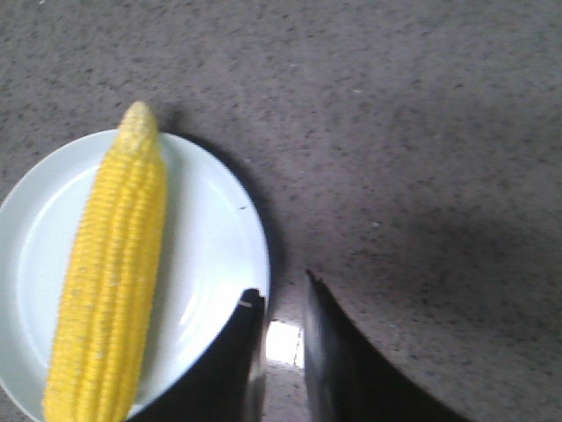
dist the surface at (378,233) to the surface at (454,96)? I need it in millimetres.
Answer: ~94 mm
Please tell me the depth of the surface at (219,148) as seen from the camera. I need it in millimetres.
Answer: ~279 mm
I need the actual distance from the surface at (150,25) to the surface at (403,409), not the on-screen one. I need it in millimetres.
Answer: ~297 mm
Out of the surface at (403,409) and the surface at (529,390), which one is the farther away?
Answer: the surface at (529,390)
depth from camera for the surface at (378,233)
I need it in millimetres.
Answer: ~259 mm
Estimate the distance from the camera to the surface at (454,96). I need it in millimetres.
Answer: ~262 mm
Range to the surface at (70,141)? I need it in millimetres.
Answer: ~296 mm
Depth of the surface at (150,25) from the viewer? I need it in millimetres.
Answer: ~297 mm
